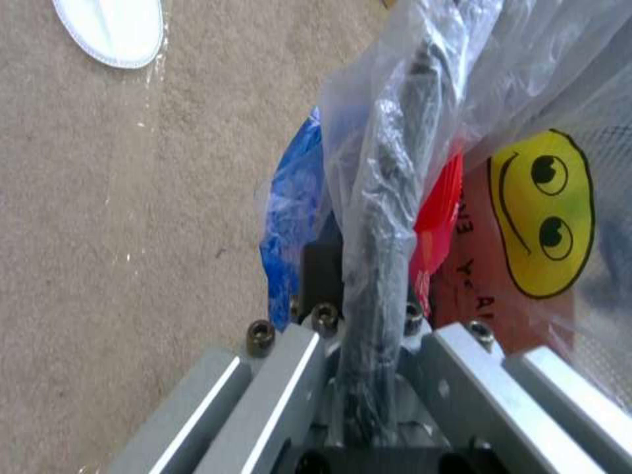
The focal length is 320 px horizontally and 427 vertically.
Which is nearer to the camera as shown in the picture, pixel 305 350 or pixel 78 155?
pixel 305 350

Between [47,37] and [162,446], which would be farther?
[47,37]

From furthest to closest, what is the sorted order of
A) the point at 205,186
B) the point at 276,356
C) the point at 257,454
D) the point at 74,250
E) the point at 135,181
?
1. the point at 205,186
2. the point at 135,181
3. the point at 74,250
4. the point at 276,356
5. the point at 257,454

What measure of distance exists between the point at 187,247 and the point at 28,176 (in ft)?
0.51

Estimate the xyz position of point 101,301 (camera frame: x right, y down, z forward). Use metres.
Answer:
(-0.222, 0.052, 0.330)

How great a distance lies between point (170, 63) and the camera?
0.41 m

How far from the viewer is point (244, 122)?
46.4 centimetres

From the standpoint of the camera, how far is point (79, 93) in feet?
1.12

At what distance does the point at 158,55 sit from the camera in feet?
1.31

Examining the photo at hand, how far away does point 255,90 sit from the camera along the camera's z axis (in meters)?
0.48

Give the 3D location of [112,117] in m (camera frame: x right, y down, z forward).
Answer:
(-0.229, -0.098, 0.358)

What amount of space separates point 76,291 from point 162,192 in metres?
0.12

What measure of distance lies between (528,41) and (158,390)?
388 mm

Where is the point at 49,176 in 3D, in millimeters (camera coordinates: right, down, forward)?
(-265, -43, 317)

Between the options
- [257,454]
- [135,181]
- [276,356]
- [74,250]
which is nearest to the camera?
[257,454]

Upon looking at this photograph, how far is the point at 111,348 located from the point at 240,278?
0.15 m

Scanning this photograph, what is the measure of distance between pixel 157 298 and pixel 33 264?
0.366 feet

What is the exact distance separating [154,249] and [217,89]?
186 millimetres

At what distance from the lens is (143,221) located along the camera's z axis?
365 mm

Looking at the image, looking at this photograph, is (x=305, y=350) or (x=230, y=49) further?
(x=230, y=49)

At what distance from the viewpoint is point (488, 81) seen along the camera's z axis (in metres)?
0.12

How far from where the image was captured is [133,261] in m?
0.35

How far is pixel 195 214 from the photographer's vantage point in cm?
40.3
